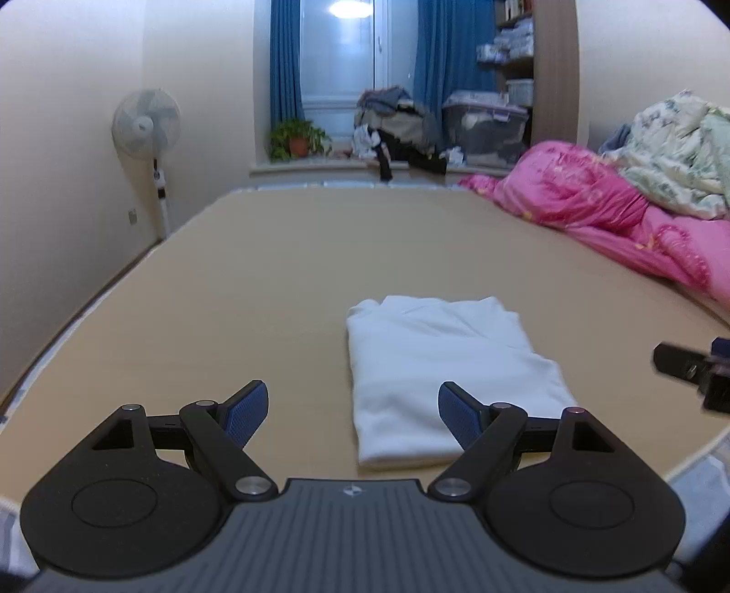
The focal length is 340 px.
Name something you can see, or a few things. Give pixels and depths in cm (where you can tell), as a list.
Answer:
- standing fan [146,132]: 146.7 cm
- pink quilt [616,214]: 91.9 cm
- white garment [438,370]: 37.1 cm
- storage box [484,122]: 197.3 cm
- potted plant [297,141]: 223.5 cm
- pale floral blanket [675,154]

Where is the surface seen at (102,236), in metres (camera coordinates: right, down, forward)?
(-1.467, -0.384, 1.518)

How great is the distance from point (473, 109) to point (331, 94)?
1.164m

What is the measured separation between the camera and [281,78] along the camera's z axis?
2188mm

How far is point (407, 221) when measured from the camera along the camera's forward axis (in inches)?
41.67

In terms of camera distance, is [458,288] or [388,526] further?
[458,288]

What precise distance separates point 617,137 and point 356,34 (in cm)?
216.4

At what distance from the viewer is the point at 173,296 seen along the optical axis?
604mm

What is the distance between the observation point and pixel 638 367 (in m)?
0.431

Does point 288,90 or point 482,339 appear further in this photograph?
point 288,90

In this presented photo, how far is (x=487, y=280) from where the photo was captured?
0.700 meters

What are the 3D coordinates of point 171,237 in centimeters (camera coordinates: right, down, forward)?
(-57.9, -20.4, 92.6)

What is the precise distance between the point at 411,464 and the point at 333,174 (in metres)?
2.041

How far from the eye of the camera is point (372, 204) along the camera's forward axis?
48.80 inches

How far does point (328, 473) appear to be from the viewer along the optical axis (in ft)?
0.998

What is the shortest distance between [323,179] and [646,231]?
182.4cm

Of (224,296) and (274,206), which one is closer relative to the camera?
(224,296)

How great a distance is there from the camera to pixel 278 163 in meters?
2.049
